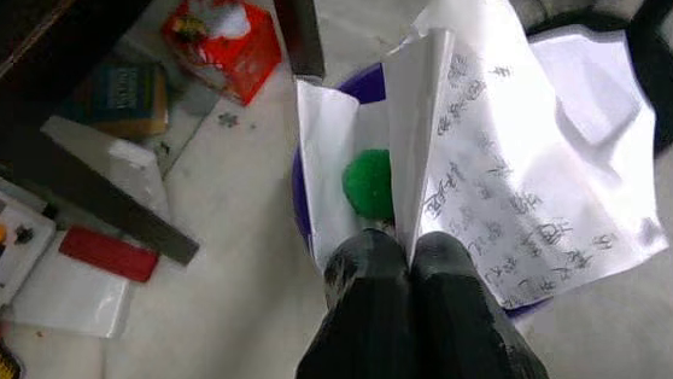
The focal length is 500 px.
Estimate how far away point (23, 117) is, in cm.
38.3
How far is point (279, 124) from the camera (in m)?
0.83
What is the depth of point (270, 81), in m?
0.85
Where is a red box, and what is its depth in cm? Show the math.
Pixel: (222, 38)
Endpoints: (198, 78), (248, 2)
Apparent size = sqrt((248 - 198)^2 + (78 - 2)^2) = 91 px
True size ≈ 14.5 cm
Depth = focal length * true size / apparent size = 500 * 14.5 / 91 = 79.7 cm
